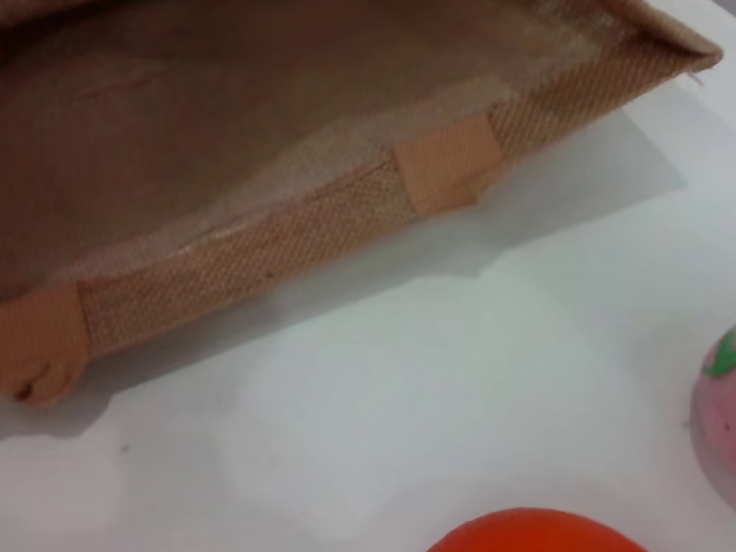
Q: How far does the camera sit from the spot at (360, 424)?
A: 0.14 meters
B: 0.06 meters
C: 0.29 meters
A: C
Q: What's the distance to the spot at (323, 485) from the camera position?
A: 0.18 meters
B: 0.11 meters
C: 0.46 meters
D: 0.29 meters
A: D
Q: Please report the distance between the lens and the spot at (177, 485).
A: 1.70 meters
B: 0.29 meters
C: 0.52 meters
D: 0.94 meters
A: B
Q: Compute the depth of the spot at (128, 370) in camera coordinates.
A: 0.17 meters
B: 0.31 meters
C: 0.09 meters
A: B
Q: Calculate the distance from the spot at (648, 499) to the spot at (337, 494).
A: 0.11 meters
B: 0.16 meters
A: A
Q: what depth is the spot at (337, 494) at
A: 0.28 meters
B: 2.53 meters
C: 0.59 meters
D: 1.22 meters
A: A
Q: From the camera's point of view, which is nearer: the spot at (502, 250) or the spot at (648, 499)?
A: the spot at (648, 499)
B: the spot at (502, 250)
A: A
